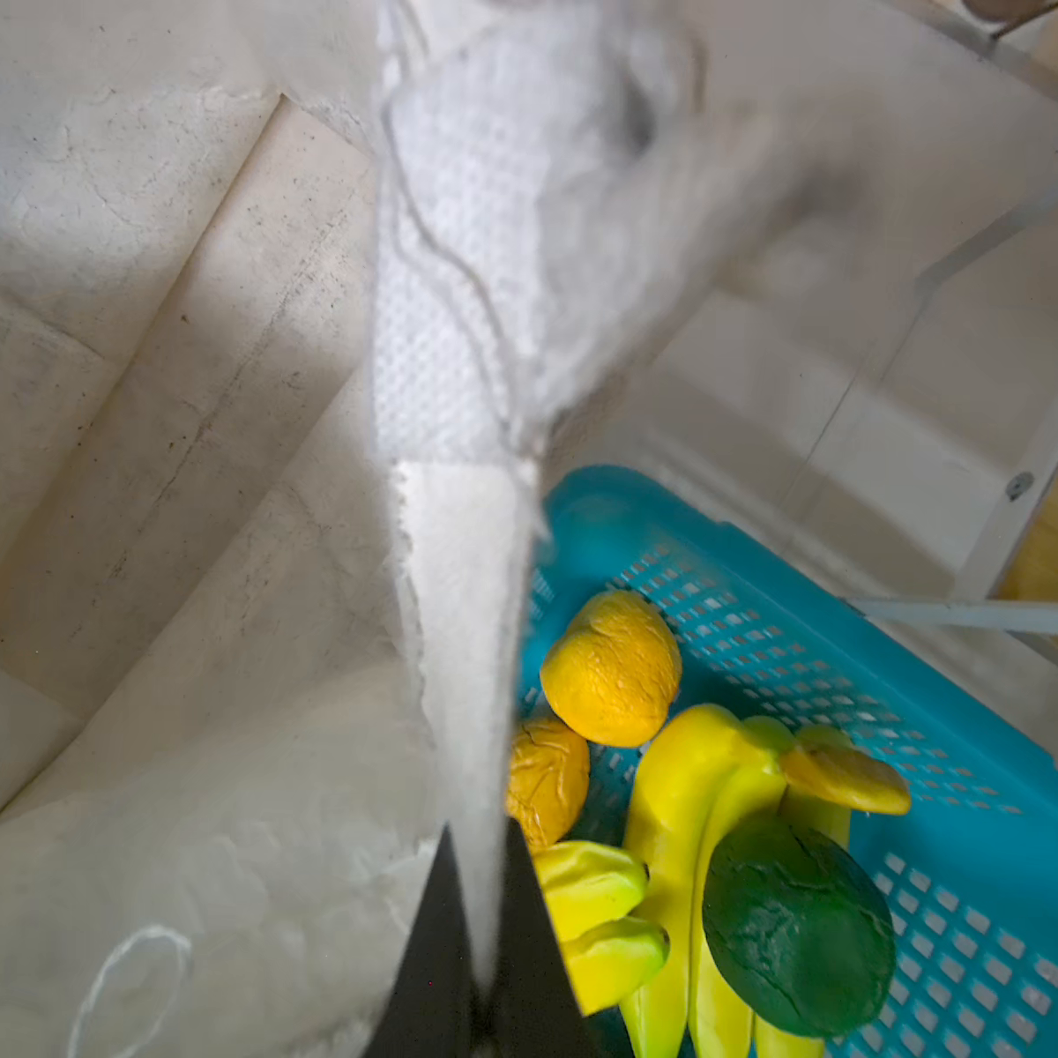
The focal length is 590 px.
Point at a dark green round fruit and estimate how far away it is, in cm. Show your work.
Position in the image: (800, 935)
Opposite edges: (732, 987), (864, 871)
Size in pixels = sqrt((864 - 732)**2 + (987 - 871)**2) = 176 px
Physical size ~ 6.5 cm
Distance from the camera = focal length * physical size / size in pixels = 590 * 6.5 / 176 = 21.8 cm
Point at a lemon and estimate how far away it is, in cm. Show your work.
Position in the image: (612, 663)
Opposite edges: (574, 730), (660, 616)
Size in pixels = sqrt((660 - 574)**2 + (730 - 616)**2) = 143 px
Physical size ~ 6.2 cm
Distance from the camera = focal length * physical size / size in pixels = 590 * 6.2 / 143 = 25.6 cm
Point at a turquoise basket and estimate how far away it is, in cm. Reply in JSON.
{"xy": [1029, 894], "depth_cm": 23.3}
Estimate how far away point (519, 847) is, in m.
0.083
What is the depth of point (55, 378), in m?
0.264
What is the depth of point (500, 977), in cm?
6.4
